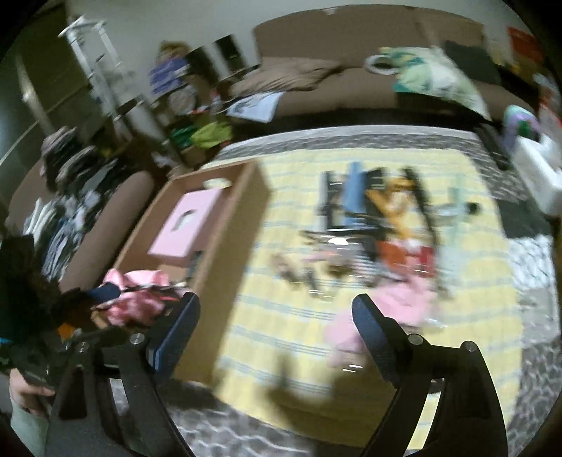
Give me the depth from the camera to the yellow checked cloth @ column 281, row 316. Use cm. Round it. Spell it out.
Twenty-seven centimetres
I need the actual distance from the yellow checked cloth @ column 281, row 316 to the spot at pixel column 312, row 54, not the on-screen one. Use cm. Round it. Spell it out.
One hundred fifty-seven centimetres
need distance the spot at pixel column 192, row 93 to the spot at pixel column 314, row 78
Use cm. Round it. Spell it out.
One hundred centimetres
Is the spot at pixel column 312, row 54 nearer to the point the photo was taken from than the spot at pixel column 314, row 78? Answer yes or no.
No
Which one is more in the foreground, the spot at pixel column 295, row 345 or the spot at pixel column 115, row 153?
The spot at pixel column 295, row 345
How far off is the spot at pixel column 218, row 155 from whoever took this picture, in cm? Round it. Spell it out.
Sixty-six centimetres
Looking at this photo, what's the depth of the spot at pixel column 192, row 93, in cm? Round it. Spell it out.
One hundred thirty-three centimetres
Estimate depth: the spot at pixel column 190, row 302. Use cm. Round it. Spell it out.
Ten centimetres
